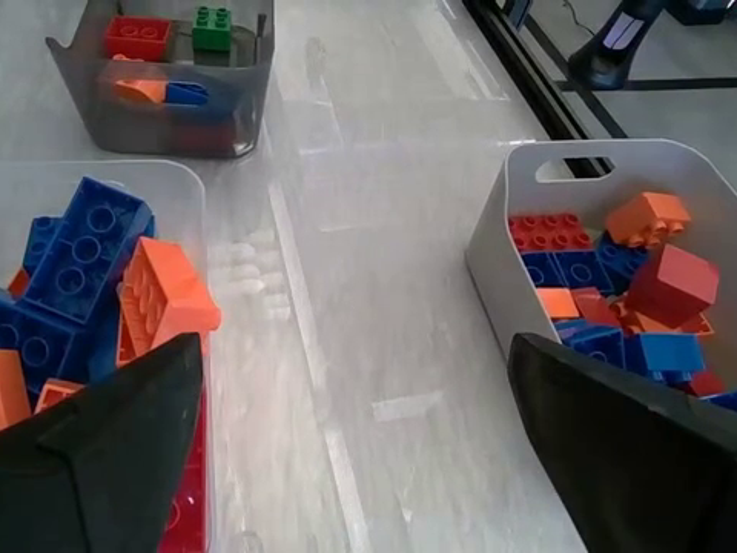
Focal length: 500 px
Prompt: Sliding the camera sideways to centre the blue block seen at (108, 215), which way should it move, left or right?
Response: Left

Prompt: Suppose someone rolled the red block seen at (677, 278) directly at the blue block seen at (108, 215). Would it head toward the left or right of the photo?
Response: Left

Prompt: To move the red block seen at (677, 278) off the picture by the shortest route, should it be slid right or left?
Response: Right

